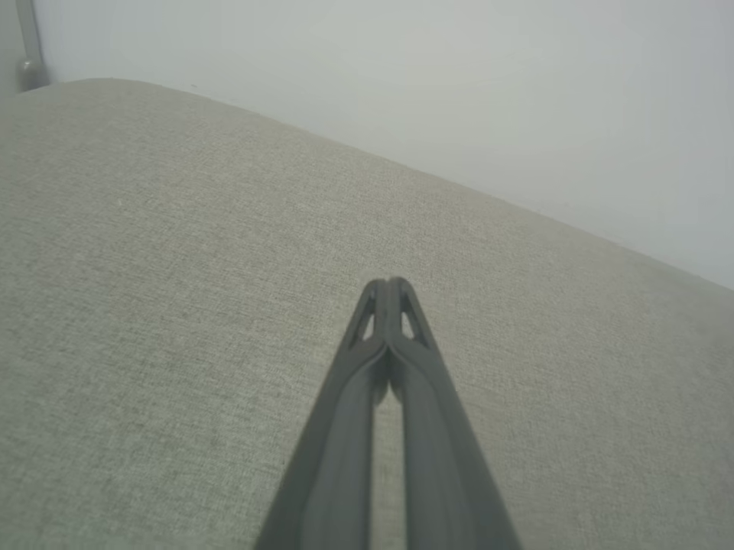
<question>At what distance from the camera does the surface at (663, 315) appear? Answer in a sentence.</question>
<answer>The surface at (663, 315) lies at roughly 34.7 cm from the camera.</answer>
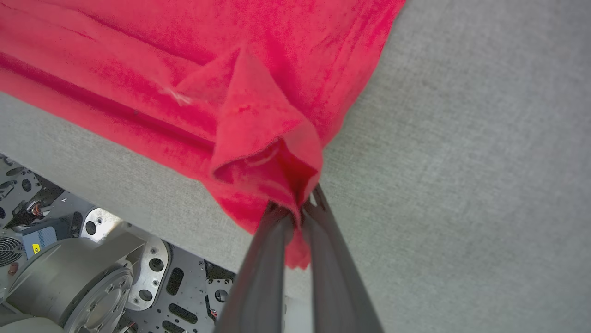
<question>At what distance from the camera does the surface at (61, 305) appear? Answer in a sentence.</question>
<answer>The surface at (61, 305) lies at roughly 27.0 cm from the camera.</answer>
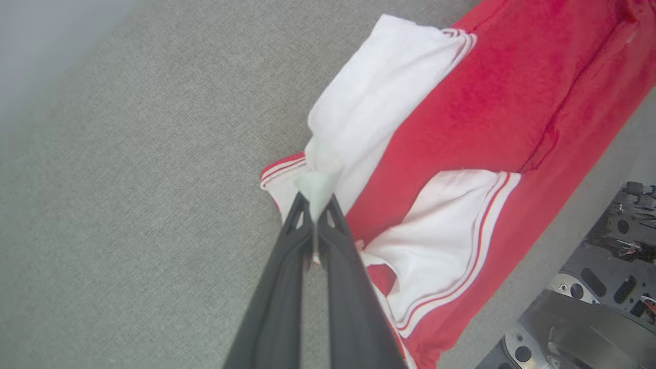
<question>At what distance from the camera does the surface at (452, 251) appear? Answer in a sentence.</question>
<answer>The surface at (452, 251) lies at roughly 20.3 cm from the camera.</answer>
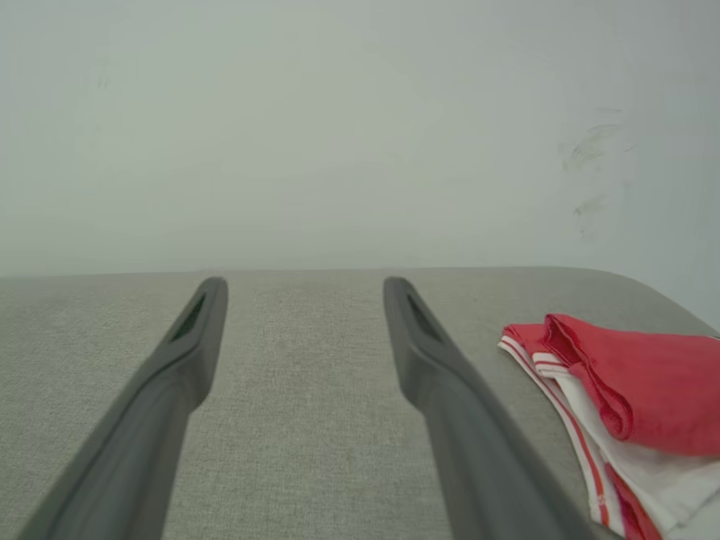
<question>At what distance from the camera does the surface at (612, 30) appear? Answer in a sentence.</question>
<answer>The surface at (612, 30) lies at roughly 56.5 cm from the camera.</answer>
